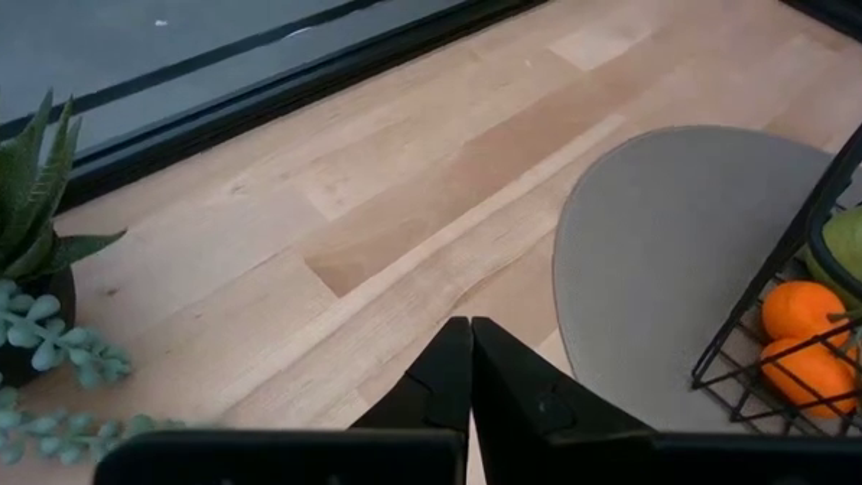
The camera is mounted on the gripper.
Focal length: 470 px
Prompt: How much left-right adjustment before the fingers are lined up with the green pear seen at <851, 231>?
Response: 24.5 centimeters to the right.

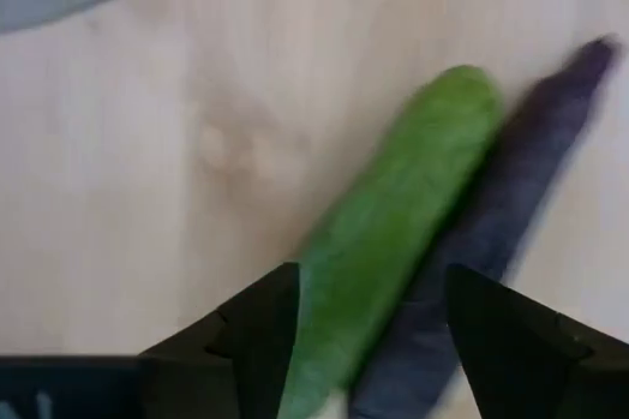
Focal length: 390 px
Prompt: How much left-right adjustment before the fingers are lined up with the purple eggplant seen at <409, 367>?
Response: 1.7 centimeters to the right.

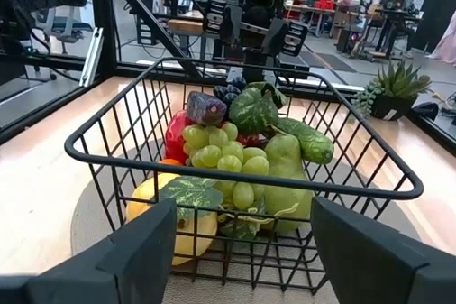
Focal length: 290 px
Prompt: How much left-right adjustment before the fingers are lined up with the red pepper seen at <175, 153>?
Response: 6.4 centimeters to the left.

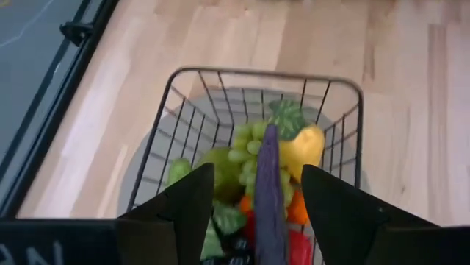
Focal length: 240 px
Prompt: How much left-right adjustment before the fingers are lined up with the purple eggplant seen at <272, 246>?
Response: 2.6 centimeters to the right.

